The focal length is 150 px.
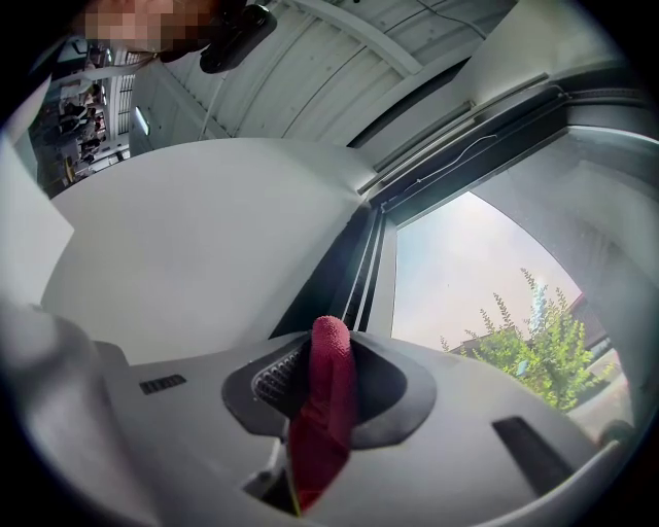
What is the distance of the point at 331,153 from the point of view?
461mm

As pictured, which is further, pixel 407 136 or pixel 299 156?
pixel 407 136

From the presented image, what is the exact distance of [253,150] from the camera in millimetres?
204

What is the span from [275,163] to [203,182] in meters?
0.14

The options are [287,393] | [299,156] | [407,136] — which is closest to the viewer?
[287,393]

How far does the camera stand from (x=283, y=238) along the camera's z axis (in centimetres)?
18.8

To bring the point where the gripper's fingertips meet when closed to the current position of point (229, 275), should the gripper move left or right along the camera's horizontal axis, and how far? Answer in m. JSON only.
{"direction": "left", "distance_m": 0.086}

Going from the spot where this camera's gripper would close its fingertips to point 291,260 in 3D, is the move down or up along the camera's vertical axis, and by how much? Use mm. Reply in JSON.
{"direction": "up", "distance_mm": 51}

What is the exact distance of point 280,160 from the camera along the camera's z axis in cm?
24.6

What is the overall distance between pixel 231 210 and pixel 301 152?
0.845 ft

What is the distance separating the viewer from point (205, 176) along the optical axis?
13.3 cm

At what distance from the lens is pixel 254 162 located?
0.649 ft

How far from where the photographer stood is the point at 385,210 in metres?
0.39

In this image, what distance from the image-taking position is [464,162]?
245mm

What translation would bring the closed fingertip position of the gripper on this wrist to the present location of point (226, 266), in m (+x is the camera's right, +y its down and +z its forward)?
(-0.090, -0.047, 0.019)

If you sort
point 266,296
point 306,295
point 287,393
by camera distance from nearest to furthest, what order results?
point 287,393 → point 266,296 → point 306,295

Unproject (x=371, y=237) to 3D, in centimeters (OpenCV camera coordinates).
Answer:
(6.8, -3.9, 27.0)

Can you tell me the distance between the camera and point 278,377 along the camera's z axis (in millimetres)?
69

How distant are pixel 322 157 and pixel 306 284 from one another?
0.38m

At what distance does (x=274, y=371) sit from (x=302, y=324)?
8.3cm

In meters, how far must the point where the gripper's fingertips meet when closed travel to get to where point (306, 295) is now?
0.07

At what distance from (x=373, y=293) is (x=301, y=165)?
0.933 ft

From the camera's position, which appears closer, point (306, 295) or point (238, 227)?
point (238, 227)

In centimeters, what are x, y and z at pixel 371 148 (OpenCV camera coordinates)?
(24.9, -71.9, 87.2)

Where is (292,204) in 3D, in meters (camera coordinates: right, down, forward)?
(-0.060, -0.084, 0.225)

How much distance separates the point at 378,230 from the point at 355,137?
930 millimetres

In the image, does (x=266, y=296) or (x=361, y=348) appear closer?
(x=361, y=348)
